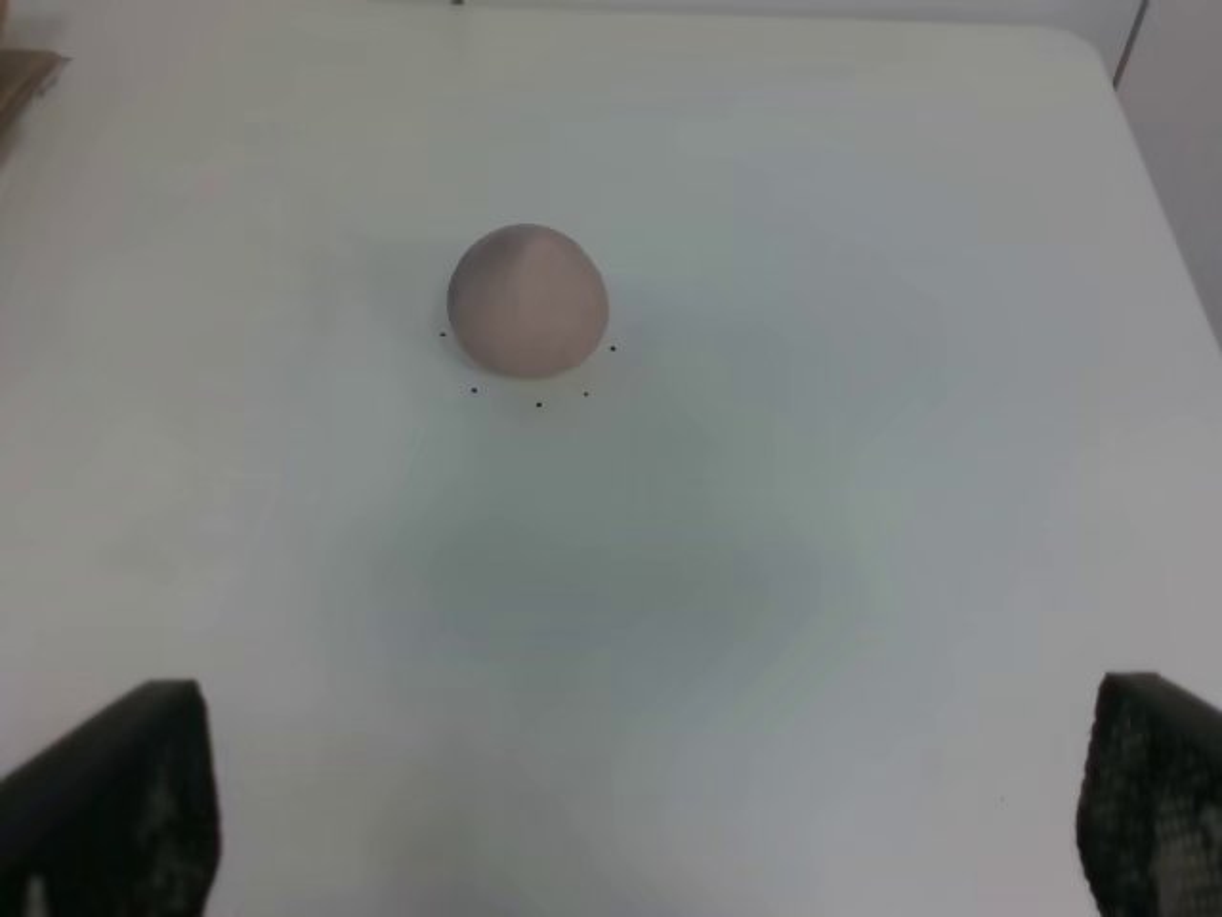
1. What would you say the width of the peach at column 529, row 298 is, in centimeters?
6.8 centimeters
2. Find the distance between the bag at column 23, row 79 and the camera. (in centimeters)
57.8 centimeters
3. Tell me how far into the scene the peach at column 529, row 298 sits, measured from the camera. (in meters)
0.468 meters
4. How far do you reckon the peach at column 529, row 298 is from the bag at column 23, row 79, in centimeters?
30.5 centimeters
